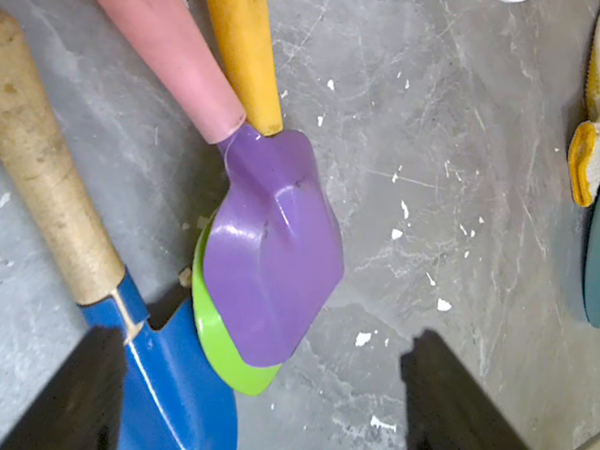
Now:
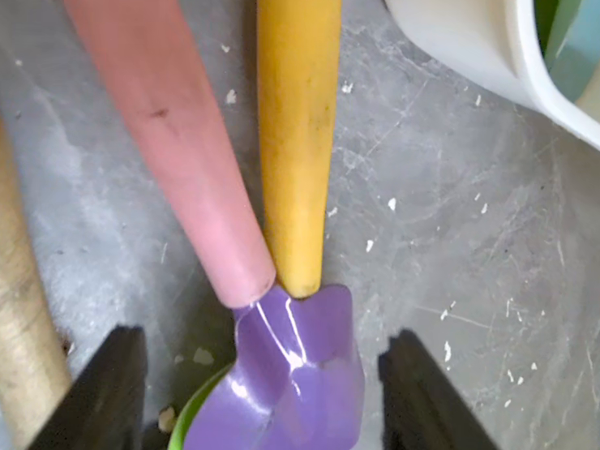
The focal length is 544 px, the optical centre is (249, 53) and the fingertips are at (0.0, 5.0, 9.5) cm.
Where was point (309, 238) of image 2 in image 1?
[266, 89]
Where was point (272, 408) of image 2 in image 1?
[265, 229]
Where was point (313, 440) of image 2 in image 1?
[303, 256]
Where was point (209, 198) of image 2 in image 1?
[183, 53]
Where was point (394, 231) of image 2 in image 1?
[337, 107]
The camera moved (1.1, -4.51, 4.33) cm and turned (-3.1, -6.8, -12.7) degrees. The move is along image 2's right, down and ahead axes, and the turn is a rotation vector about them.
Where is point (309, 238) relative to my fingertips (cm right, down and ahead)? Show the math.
Same point in image 1: (266, 89)
Lens distortion: small
Without the rotation = (266, 89) rotated by (3.1, 6.8, 12.7) degrees = (325, 70)
Shift in y = 70 - 238 = -168 px
Pixels from centre = 70 - 53 = 17 px
Depth = (focal length * move down - pixels from centre * move ahead) / shift = (544 * (-4.51) - 17 * 4.33) / (-168) = (-2453.44 - 73.61) / (-168) = -2527.05 / (-168) = 15.0 cm
Right of the camera ~ 1.6 cm
Down from the camera ~ 4.8 cm
From the fingertips = (right, down, depth) - fingertips = (1.6, 4.8, 15.0) - (0.0, 5.0, 9.5) = (1.6, -0.2, 5.5) cm
Between the fingers? no
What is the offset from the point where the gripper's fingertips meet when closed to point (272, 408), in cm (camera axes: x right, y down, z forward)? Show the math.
Same point in image 1: (265, 229)
Lens distortion: small
Without the rotation = (265, 229) rotated by (3.1, 6.8, 12.7) degrees = (293, 205)
Shift in y = 205 - 408 = -203 px
Pixels from centre = 205 - 53 = 152 px
Depth = (focal length * move down - pixels from centre * move ahead) / shift = (544 * (-4.51) - 152 * 4.33) / (-203) = (-2453.44 - 658.16) / (-203) = -3111.6 / (-203) = 15.3 cm
Right of the camera ~ 0.6 cm
Down from the camera ~ 9.4 cm
From the fingertips = (right, down, depth) - fingertips = (0.6, 9.4, 15.3) - (0.0, 5.0, 9.5) = (0.6, 4.4, 5.8) cm
Between the fingers? no
